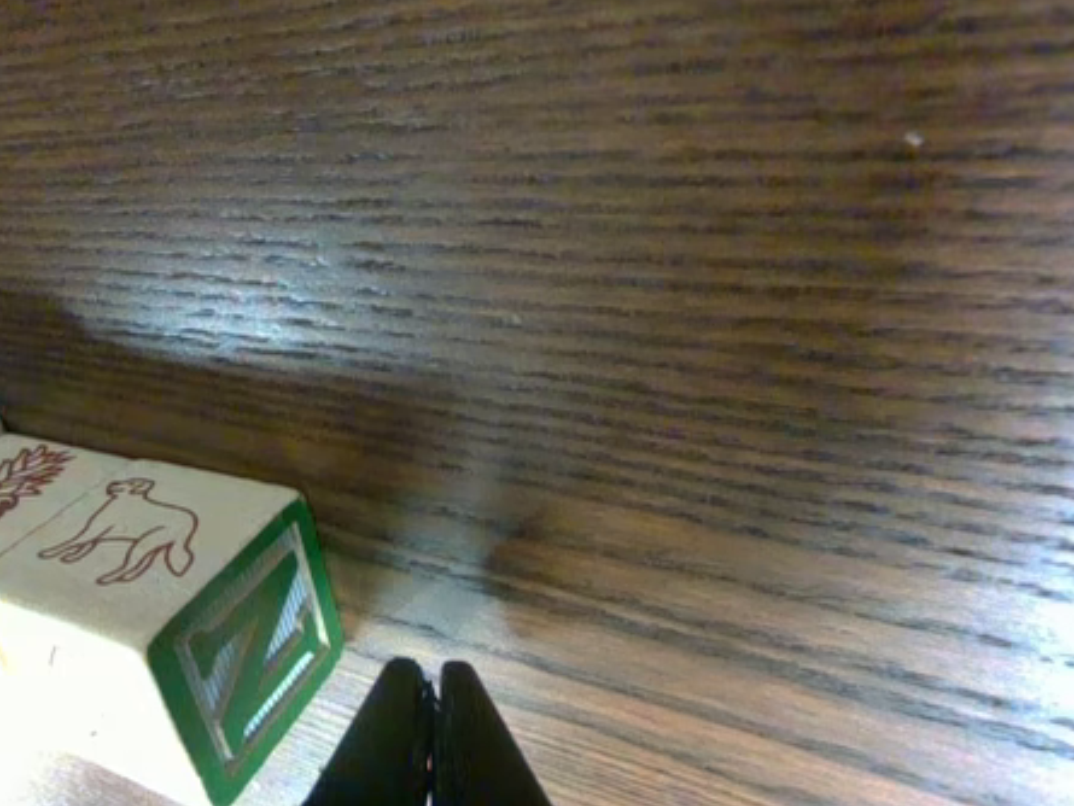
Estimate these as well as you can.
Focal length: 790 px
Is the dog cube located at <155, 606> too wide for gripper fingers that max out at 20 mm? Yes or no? Yes.
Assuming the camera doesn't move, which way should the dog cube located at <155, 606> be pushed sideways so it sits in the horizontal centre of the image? Right.
